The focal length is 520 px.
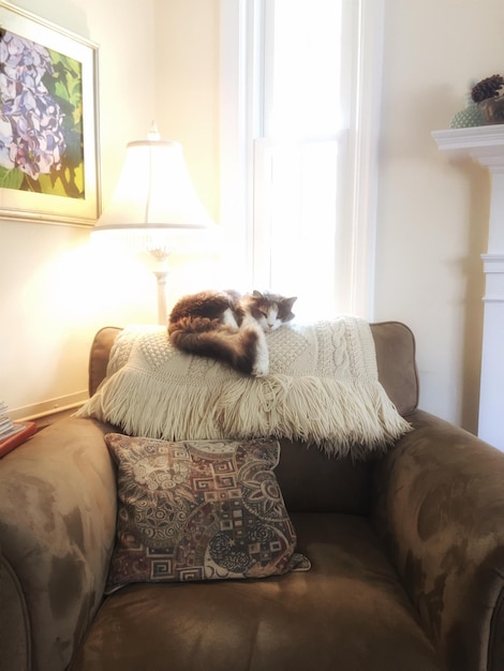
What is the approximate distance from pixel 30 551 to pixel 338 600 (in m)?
0.59

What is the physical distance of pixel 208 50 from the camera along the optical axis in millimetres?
2004

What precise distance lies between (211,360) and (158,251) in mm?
506

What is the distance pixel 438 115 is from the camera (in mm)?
1746

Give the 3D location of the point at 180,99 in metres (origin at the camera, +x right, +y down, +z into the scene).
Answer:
(-0.29, -0.95, 2.07)

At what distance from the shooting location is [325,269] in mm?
2010

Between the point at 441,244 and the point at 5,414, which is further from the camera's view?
the point at 441,244

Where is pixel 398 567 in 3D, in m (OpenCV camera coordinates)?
(0.33, 0.53, 1.17)

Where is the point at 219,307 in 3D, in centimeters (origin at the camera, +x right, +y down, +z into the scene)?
(-10, -9, 159)

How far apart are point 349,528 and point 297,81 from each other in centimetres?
163

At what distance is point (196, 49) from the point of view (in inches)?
79.6

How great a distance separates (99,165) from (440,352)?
1383 mm

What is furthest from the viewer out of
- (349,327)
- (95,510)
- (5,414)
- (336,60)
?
(336,60)

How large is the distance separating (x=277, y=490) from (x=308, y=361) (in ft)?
1.32

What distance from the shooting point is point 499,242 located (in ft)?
5.28

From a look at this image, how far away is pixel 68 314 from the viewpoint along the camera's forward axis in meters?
1.78

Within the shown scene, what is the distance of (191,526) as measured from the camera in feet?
3.83

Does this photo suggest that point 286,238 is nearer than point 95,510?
No

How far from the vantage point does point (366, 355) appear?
1.54m

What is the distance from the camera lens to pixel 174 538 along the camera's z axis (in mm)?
1156

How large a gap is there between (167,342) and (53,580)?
77 centimetres

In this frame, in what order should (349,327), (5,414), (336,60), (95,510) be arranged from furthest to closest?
(336,60), (349,327), (5,414), (95,510)
